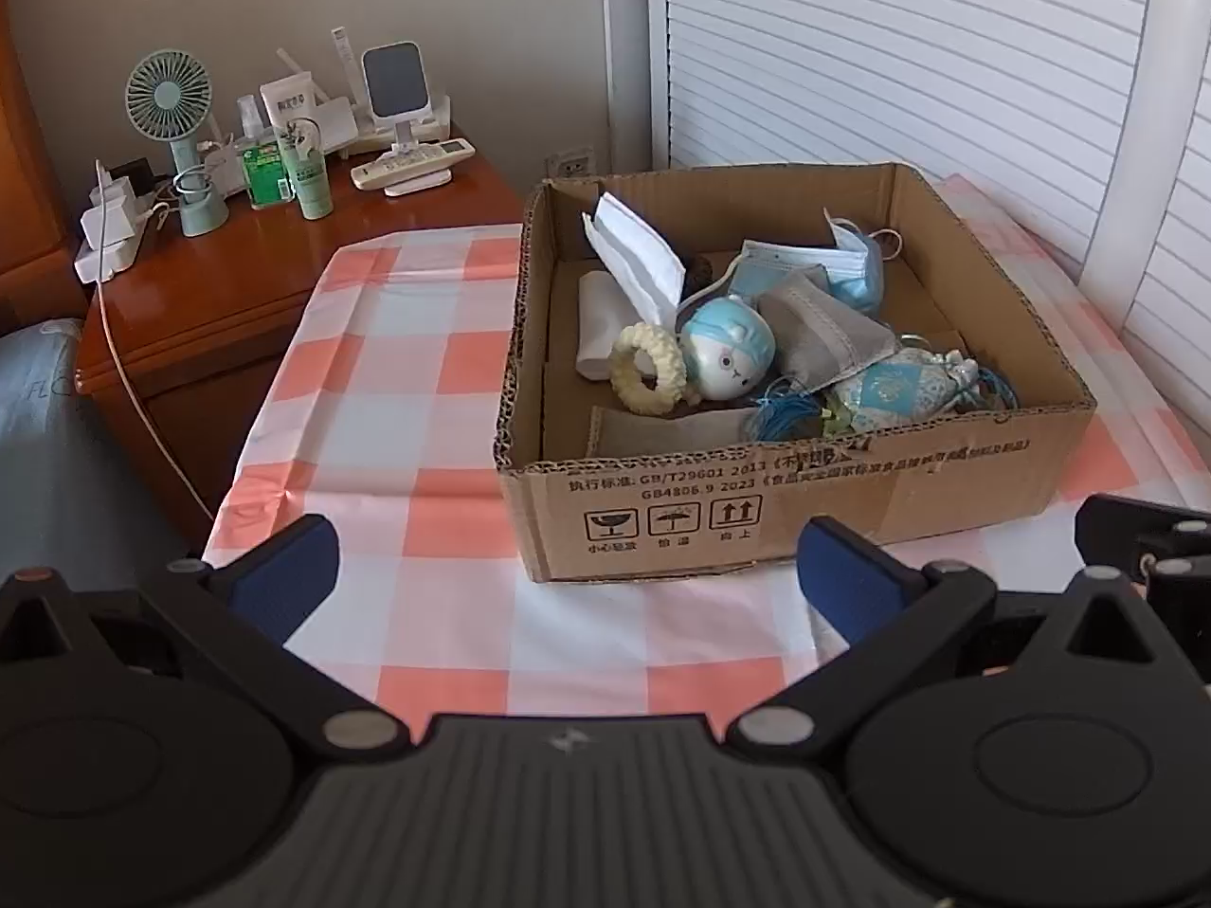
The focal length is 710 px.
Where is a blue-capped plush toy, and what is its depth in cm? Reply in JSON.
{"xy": [731, 354], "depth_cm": 32.7}
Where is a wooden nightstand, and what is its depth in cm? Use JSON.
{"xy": [226, 297], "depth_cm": 61.8}
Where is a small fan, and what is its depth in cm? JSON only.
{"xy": [171, 117], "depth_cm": 65.9}
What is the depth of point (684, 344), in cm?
34.1
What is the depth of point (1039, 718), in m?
0.05
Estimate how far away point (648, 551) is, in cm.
28.3
